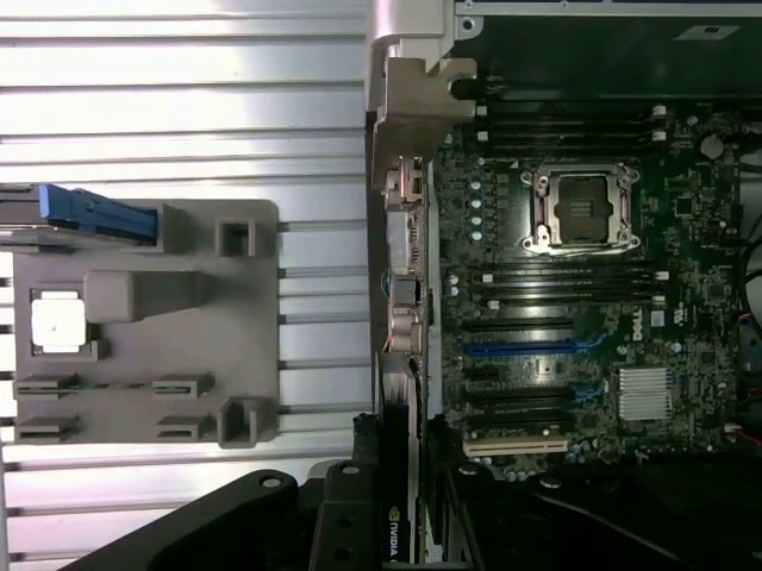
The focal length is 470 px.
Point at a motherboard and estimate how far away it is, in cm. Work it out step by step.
Location: (591, 217)
Edge pixels: (588, 105), (588, 462)
Size in the image = 462 - 105 = 357 px
Actual size ≈ 30.4 cm
Distance from the camera = focal length × actual size / size in the image = 470 × 30.4 / 357 = 40.0 cm
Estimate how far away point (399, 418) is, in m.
0.143
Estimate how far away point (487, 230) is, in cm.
39.2
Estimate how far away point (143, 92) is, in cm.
39.5
